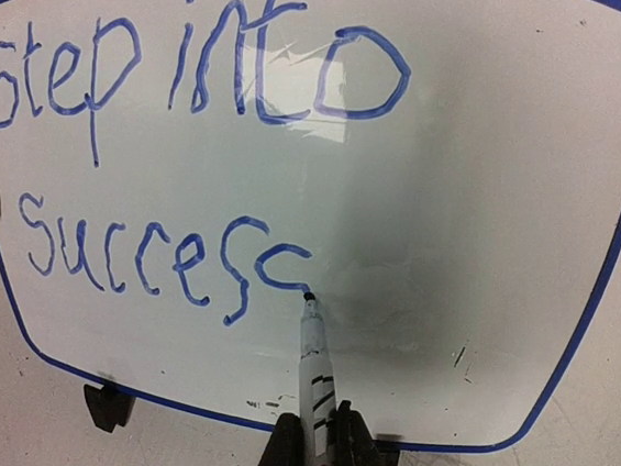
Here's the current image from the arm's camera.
- Depth estimate for the spot at pixel (264, 270), please. I need it in centimetres. Leave out the unit.
= 13.8
- depth from camera for the spot at pixel (284, 431)
I need it in centimetres. Leave out the unit.
= 7.8
- How far from the camera would you say the spot at pixel (8, 199) is? I need it in centimetres. Leave out the unit.
= 14.8
- how far away is the spot at pixel (620, 326) from the camera in this shot
I need it in centimetres. Leave out the unit.
= 22.1
- Depth reading at the spot at pixel (483, 121)? I need it in centimetres. Leave out the unit.
= 10.4
- Measure how much further back the spot at pixel (73, 78) is relative to the spot at pixel (478, 7). I need it in centimetres. Leave out the unit.
= 2.8
- distance from the spot at pixel (483, 121) to the spot at pixel (264, 270)? I need it in centimetres. Leave out the unit.
= 9.1
